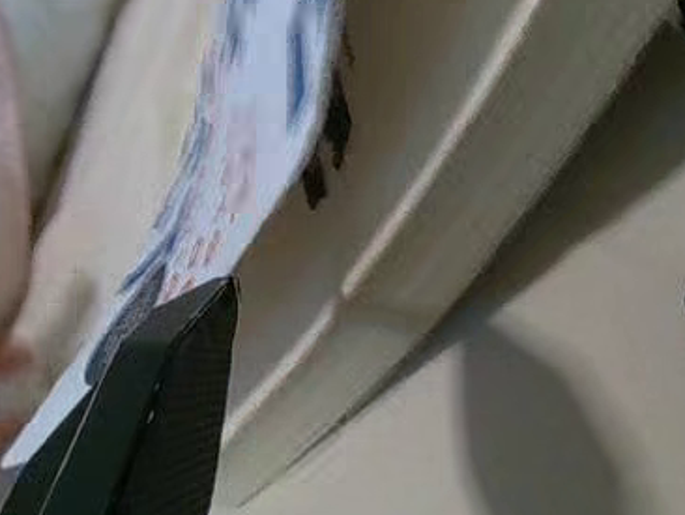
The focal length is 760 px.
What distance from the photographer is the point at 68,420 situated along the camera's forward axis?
0.081m

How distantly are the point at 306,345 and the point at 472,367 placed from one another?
0.030m

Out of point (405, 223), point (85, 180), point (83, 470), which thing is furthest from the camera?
point (85, 180)

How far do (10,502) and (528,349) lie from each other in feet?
0.270

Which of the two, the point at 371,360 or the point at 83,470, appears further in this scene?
the point at 371,360

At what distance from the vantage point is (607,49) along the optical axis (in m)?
0.095

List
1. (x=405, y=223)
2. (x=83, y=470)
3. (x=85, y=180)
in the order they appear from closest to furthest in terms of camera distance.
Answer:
(x=83, y=470)
(x=405, y=223)
(x=85, y=180)

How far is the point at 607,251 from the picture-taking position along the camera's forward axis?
0.392 ft

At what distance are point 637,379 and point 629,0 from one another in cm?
5.4

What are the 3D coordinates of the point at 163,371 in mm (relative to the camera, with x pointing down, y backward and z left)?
(12, -83, 19)

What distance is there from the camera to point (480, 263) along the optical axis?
0.425 feet

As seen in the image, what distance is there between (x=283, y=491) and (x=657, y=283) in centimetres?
9.6

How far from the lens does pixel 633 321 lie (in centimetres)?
11.2

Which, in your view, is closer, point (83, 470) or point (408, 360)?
point (83, 470)

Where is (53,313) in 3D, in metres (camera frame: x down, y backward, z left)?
(0.027, -0.386, 0.140)

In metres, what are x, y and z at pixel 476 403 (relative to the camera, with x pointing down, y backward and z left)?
(0.025, -0.133, -0.024)

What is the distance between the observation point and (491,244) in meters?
0.125

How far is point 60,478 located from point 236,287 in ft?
0.138

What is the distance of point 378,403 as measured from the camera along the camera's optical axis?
0.155 m

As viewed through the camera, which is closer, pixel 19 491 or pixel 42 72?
pixel 19 491

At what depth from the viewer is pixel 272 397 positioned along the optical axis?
0.146 meters

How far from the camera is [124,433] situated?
75 mm

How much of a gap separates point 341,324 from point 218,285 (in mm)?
31
